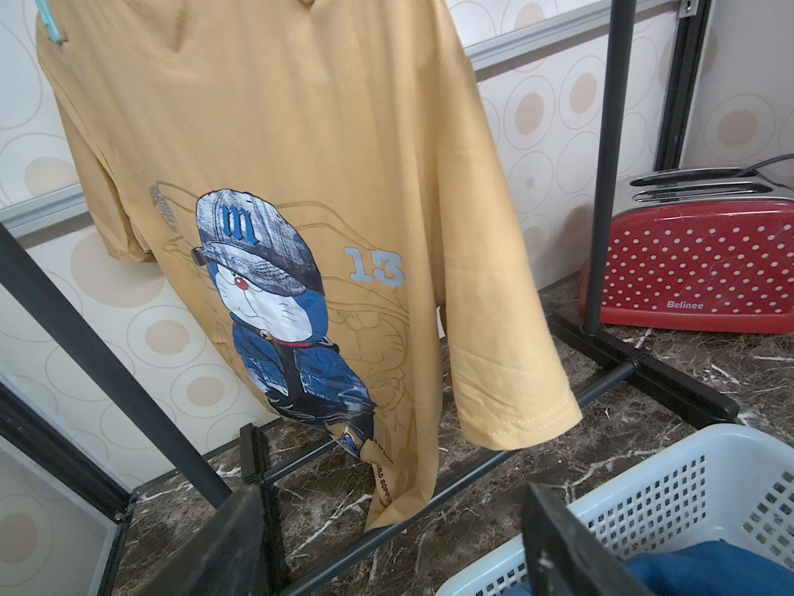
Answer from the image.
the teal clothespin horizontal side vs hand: Left
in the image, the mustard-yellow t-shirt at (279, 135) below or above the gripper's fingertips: Above
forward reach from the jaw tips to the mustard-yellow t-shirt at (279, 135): 177 mm
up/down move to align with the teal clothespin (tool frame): Up: 146 mm
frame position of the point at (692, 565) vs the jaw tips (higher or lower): Lower
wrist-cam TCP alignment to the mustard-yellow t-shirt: Left: 70 mm, then up: 80 mm
